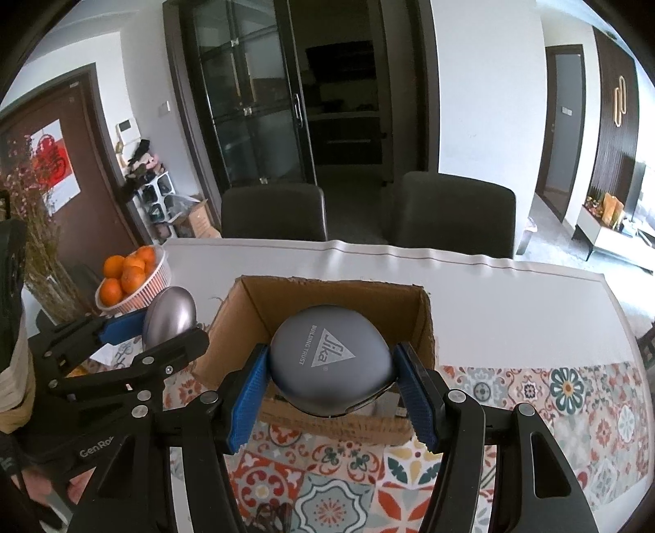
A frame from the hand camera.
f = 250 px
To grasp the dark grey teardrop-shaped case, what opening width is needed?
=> About 5.0 cm.
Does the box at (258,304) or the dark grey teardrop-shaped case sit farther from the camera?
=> The box.
